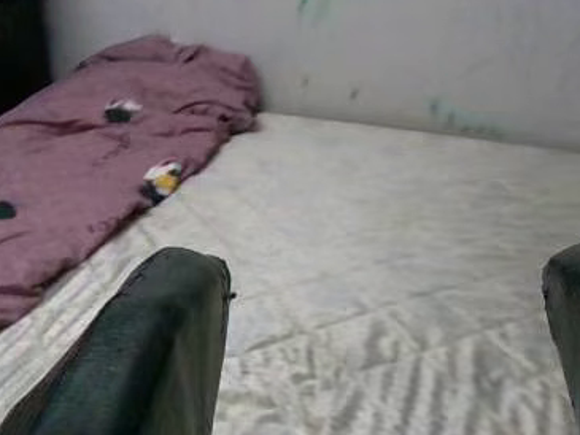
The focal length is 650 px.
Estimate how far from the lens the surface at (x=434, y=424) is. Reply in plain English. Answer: Looks like 63.0 centimeters.
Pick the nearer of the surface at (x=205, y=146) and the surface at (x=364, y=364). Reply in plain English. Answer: It looks like the surface at (x=364, y=364) is nearer.
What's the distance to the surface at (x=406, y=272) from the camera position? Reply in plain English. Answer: It's roughly 88.2 centimeters from the lens.
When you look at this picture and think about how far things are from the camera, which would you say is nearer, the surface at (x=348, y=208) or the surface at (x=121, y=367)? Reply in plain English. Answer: It looks like the surface at (x=121, y=367) is nearer.
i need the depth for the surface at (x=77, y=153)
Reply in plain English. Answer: Around 118.9 centimeters.
